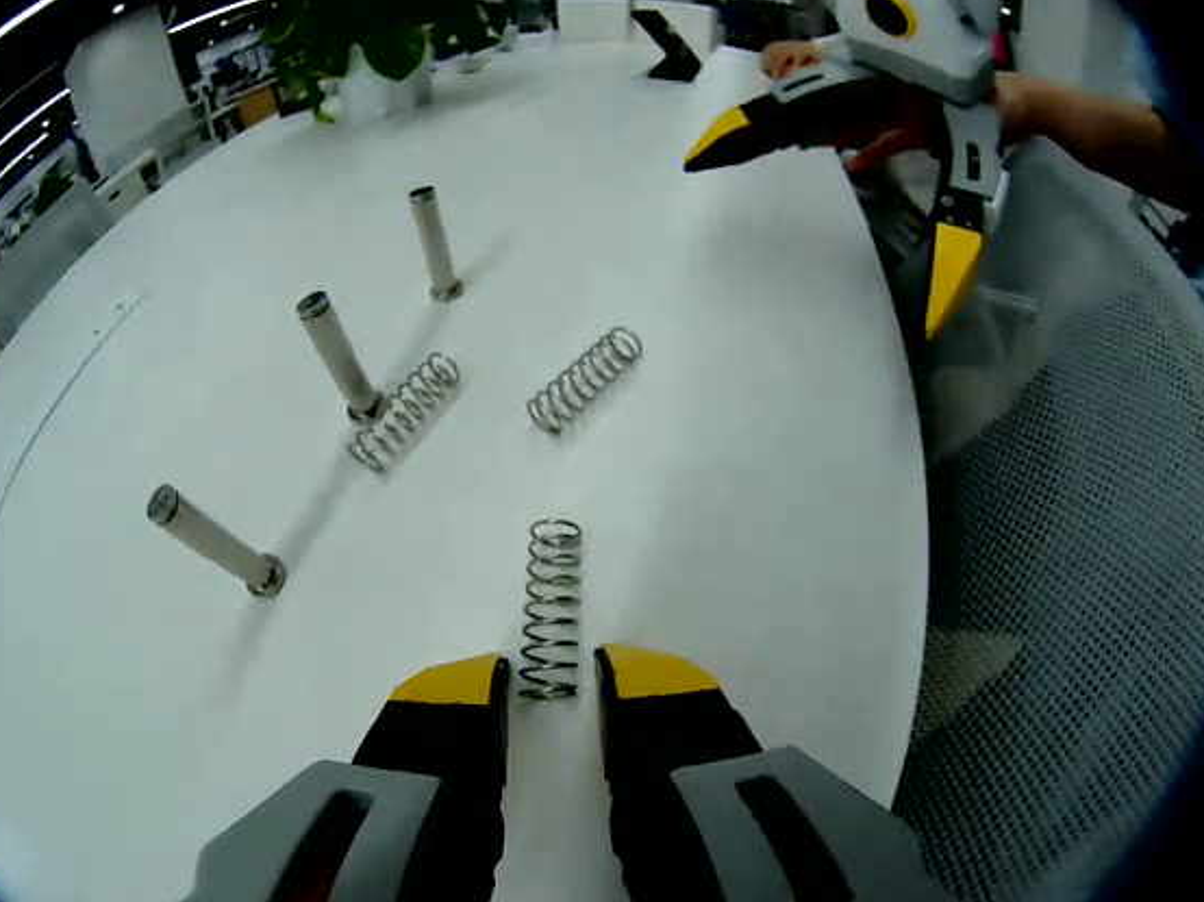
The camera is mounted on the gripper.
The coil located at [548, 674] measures 0.016 m across.
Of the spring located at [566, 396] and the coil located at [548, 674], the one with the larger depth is the spring.
